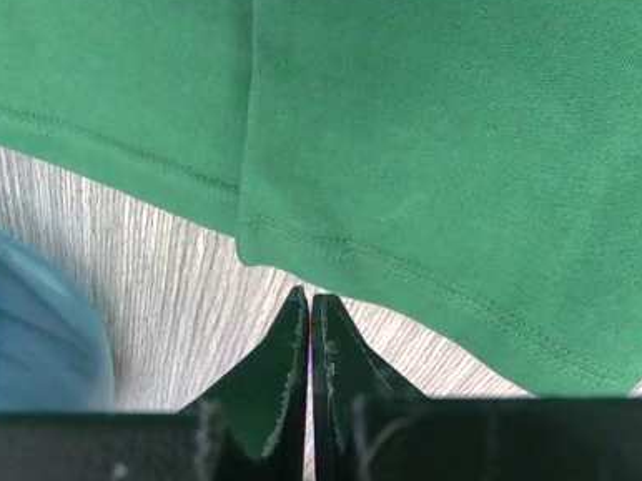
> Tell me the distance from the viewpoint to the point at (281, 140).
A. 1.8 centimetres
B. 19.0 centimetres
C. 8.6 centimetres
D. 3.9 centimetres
B.
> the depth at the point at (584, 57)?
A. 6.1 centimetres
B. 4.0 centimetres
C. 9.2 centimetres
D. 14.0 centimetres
D.
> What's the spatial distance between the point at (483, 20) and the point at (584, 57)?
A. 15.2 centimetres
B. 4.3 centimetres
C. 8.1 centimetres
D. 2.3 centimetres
D.
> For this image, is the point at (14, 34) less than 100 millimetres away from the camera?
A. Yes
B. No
B.
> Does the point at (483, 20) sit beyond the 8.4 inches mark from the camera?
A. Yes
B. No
B.
